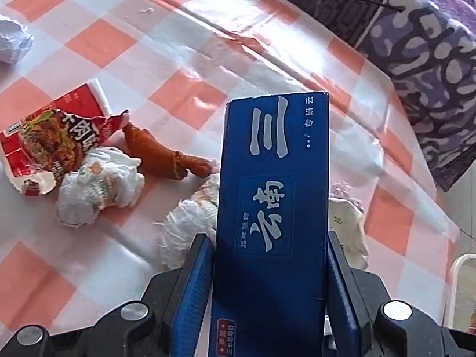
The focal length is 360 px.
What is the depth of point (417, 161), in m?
0.409
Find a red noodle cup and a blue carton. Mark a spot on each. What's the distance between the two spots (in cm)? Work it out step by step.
Red noodle cup: at (52, 140), depth ≈ 22.3 cm
Blue carton: at (268, 281), depth ≈ 10.6 cm
Offset across the image ≈ 16.1 cm
Depth offset = 22.3 - 10.6 = 11.7 cm
Total distance = sqrt(offset across the image^2 + depth offset^2) = sqrt(16.1^2 + 11.7^2) = 19.9 cm
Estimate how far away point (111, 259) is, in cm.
23.4
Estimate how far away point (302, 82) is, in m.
0.385
